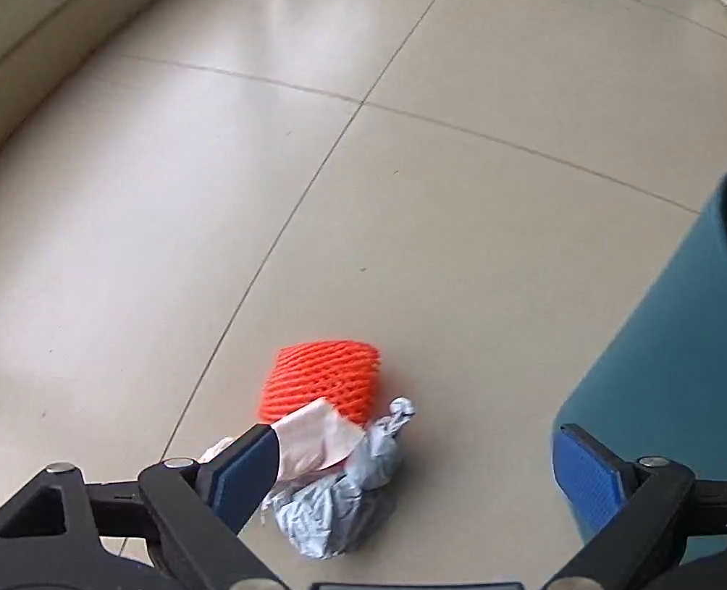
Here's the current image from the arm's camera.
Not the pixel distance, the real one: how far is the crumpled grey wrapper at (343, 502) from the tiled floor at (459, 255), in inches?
9.9 inches

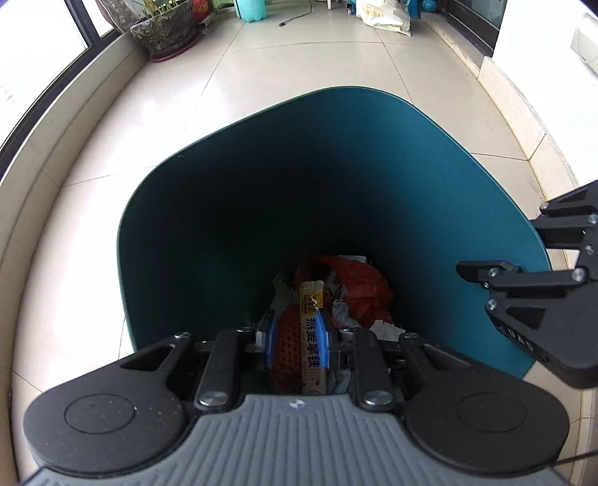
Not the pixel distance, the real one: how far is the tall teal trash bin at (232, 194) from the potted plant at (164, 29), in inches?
41.5 inches

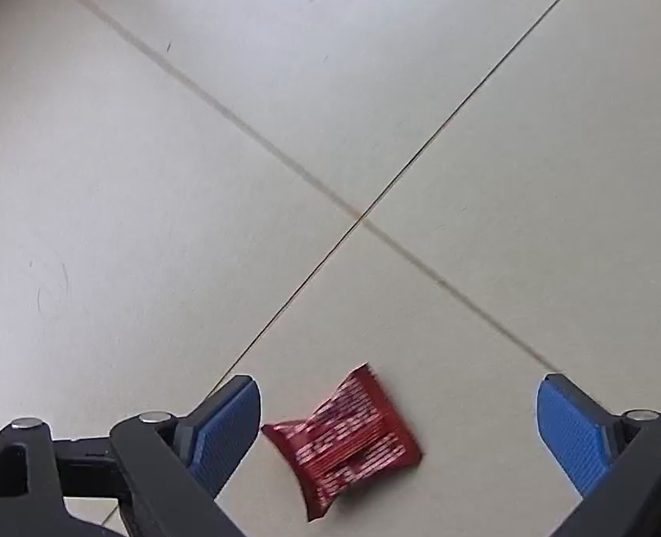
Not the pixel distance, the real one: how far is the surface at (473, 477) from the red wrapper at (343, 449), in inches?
2.6 inches

